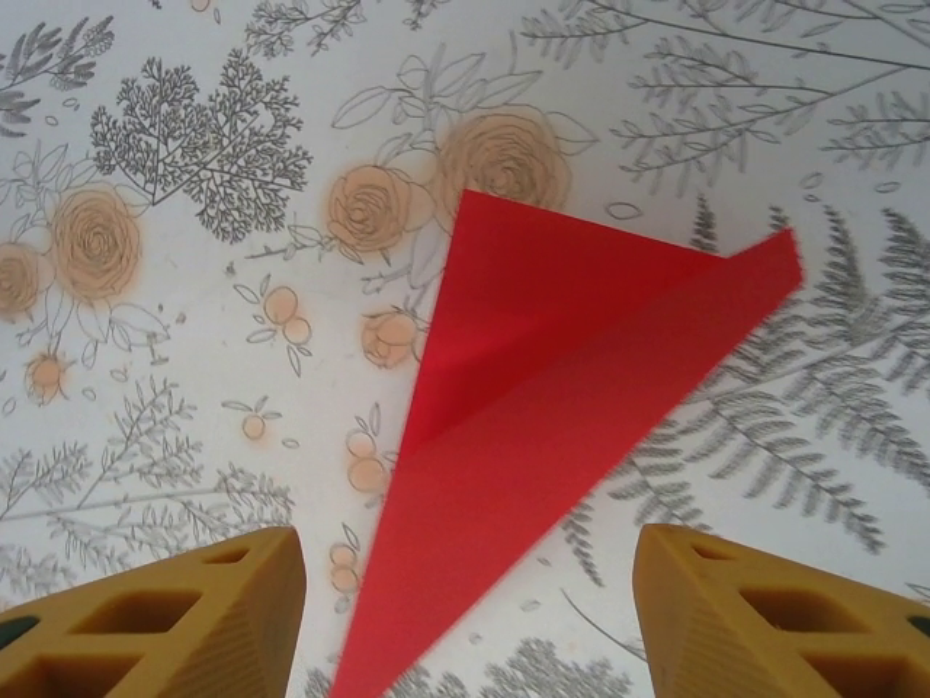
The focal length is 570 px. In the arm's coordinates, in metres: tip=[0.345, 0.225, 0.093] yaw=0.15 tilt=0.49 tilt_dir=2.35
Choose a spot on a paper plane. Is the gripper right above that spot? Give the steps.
Paper plane: pixel (552, 407)
Spot straight below the gripper: (545, 450)
Offset right in the image ≈ 0.002 m
Offset up in the image ≈ 0.013 m
Image right, in the arm's axes = (cos(yaw), sin(yaw)) = (cos(0.15), sin(0.15)) = (0.989, 0.149)
Image up, in the arm's axes = (-sin(yaw), cos(yaw)) = (-0.149, 0.989)
Move = offset right × image right + offset up × image up = 0.002 × (0.989, 0.149) + 0.013 × (-0.149, 0.989) = (0.000, 0.013) m
Target = tip + move = (0.345, 0.225) + (0.000, 0.013) = (0.345, 0.238) m
Length of the move = √(0.000² + 0.013²) = 0.013 m
Lined up (within 0.02 m)? 0.013 < 0.02, so yes
